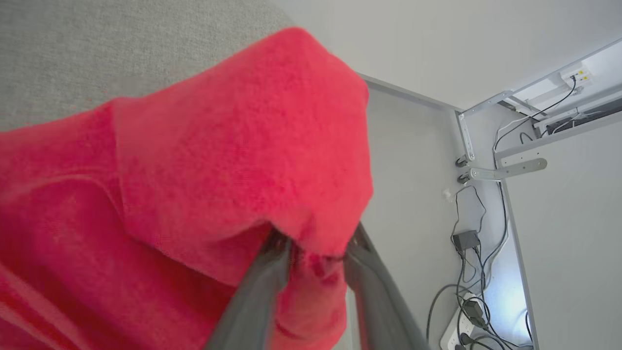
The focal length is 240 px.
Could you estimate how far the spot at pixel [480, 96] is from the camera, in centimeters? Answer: 66.5 cm
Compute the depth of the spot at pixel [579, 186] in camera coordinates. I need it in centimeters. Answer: 53.2 cm
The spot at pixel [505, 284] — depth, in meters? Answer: 0.641 m
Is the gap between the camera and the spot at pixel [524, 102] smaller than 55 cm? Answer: Nope
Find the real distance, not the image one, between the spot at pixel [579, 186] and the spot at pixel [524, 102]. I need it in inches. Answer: 14.4 in
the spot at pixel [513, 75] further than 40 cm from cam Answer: Yep
